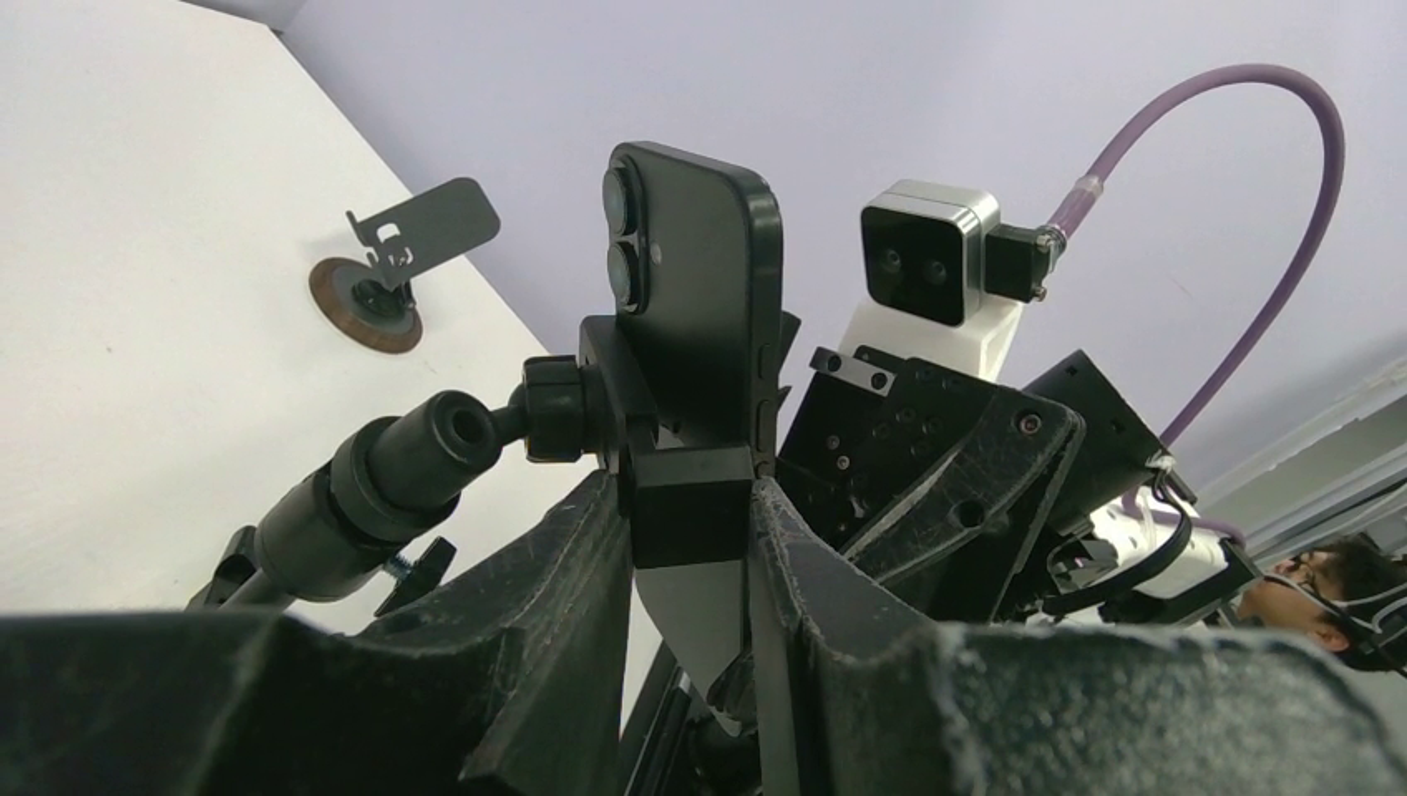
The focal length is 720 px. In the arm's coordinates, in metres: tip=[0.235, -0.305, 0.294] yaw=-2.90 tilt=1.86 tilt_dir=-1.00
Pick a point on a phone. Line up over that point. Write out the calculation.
Phone: at (691, 206)
Spot straight below the gripper: below the picture
Error right in the picture ≈ -0.041 m
Error up in the picture ≈ 0.002 m
Picture right, in the arm's axes = (cos(yaw), sin(yaw)) = (cos(-2.90), sin(-2.90)) = (-0.971, -0.239)
Picture up, in the arm's axes = (-sin(yaw), cos(yaw)) = (0.239, -0.971)
Move = error right * picture right + error up * picture up = -0.041 * (-0.971, -0.239) + 0.002 * (0.239, -0.971) = (0.040, 0.008) m
New position = tip + move = (0.235, -0.305) + (0.040, 0.008) = (0.275, -0.297) m
Length of the move = sqrt(0.040^2 + 0.008^2) = 0.041 m
Lined up already (within 0.02 m)? 0.041 >= 0.02, so no
